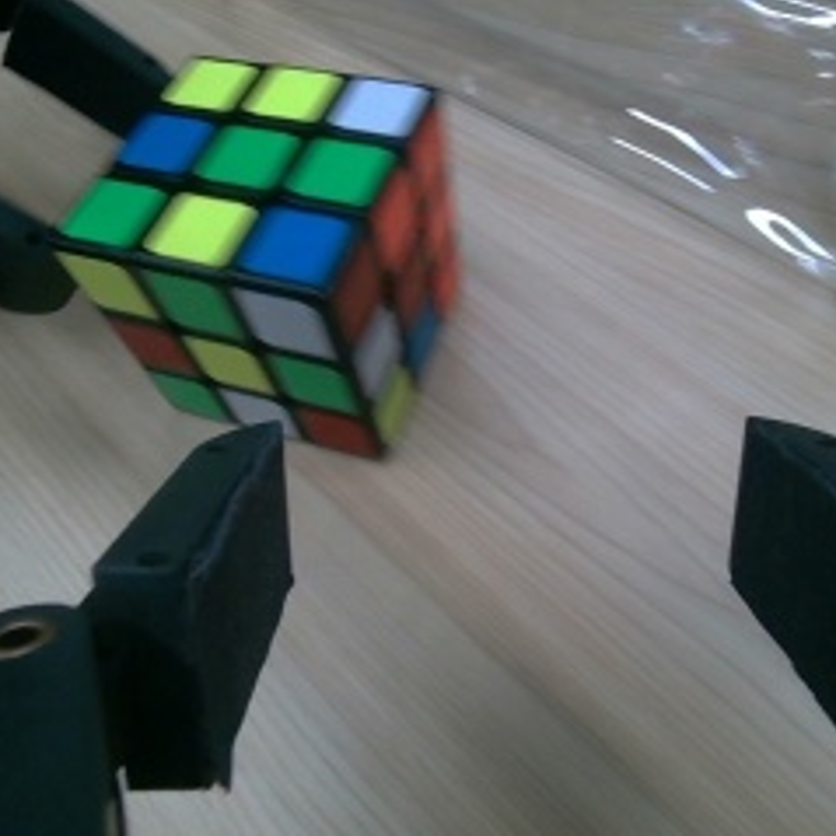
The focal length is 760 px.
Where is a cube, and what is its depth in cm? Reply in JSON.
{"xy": [267, 243], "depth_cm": 13.0}
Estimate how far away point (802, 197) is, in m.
0.20
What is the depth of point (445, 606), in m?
0.15
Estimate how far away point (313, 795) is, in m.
0.13
